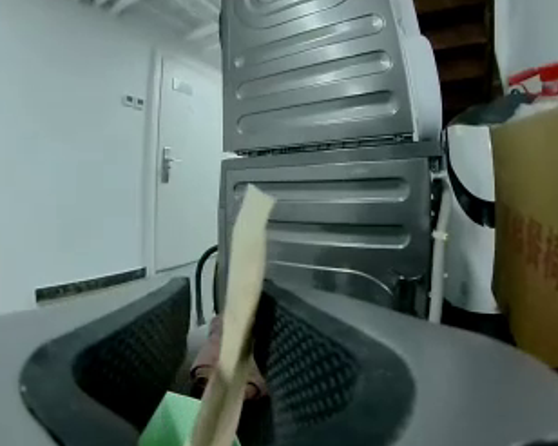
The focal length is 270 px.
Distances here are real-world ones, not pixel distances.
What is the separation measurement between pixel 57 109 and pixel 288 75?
168.5cm

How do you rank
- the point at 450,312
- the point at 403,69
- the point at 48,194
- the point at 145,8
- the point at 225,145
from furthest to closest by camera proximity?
the point at 145,8
the point at 48,194
the point at 450,312
the point at 225,145
the point at 403,69

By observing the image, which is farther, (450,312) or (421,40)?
(450,312)

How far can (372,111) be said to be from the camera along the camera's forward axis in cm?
53.3

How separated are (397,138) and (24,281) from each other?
6.802 feet

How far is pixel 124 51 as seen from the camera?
1.65 meters

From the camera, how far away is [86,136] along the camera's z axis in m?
1.54

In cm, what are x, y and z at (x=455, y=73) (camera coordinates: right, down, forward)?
(132.1, -96.3, 166.2)

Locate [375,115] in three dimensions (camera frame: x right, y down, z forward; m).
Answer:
(0.206, -0.210, 0.531)

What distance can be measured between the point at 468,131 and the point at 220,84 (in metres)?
2.54

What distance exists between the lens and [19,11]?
0.88m

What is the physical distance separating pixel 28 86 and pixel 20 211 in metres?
0.81

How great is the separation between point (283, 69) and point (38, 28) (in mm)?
1824

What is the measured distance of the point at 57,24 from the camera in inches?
44.42

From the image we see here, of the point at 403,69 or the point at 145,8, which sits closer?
the point at 403,69

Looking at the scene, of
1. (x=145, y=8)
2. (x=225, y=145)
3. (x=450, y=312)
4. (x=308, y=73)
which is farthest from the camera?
(x=145, y=8)

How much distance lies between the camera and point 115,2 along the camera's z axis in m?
1.36

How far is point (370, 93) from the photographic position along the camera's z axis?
0.53 m

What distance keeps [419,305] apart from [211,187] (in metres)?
2.52

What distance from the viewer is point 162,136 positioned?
214.4 centimetres

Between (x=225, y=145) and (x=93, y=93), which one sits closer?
(x=225, y=145)

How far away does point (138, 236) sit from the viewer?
2.10 metres

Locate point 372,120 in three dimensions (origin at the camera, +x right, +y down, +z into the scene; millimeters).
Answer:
(198, -200, 536)
